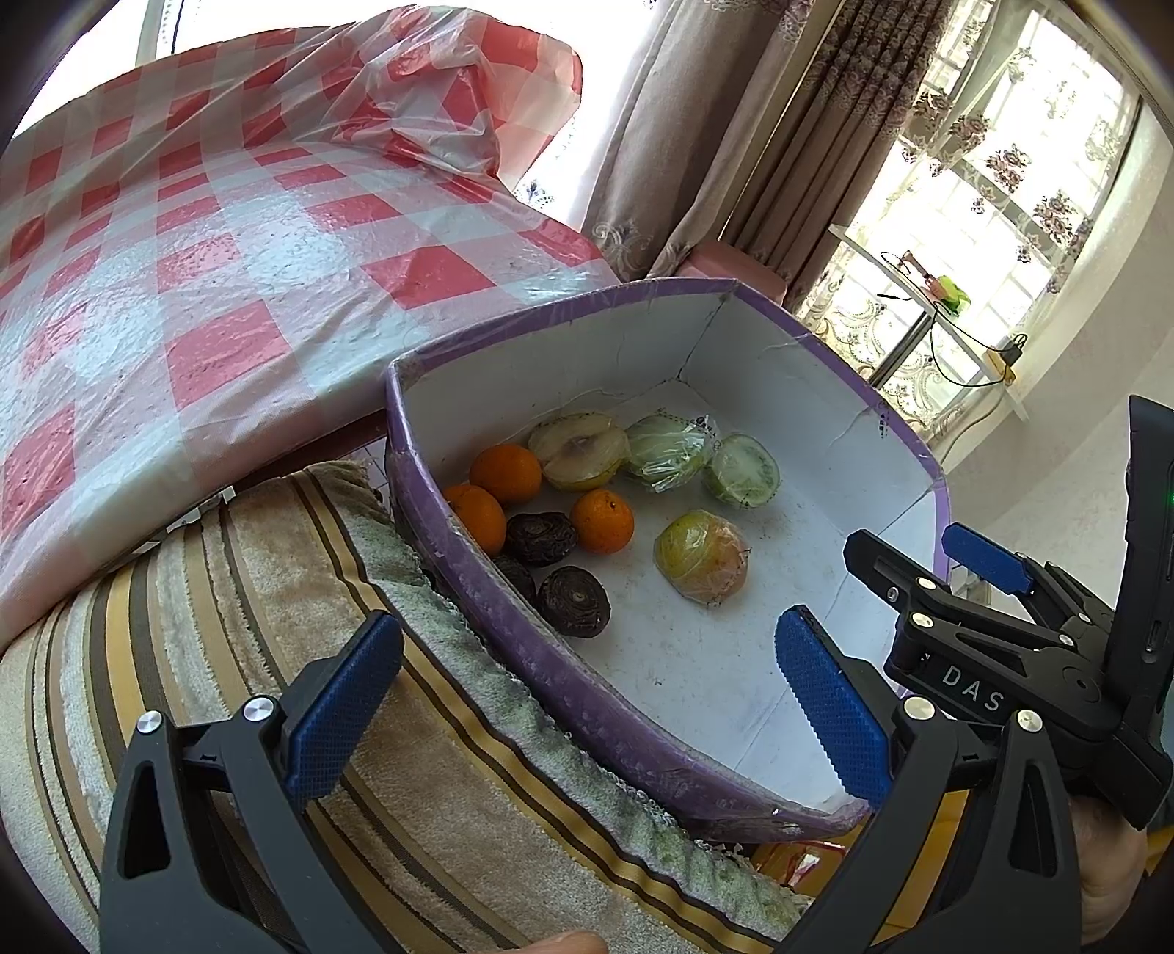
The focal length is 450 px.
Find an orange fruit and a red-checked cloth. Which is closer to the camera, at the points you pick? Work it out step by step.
Orange fruit: at (605, 525), depth ≈ 25.1 cm
Red-checked cloth: at (242, 316), depth ≈ 15.3 cm
Comparison: 15.3 < 25.1
Closer to the camera: red-checked cloth
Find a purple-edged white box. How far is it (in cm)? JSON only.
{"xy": [679, 697], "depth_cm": 23.2}
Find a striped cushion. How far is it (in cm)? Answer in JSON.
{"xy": [475, 829], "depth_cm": 7.9}
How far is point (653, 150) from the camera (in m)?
0.795
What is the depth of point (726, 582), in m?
0.264
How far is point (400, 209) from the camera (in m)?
0.249
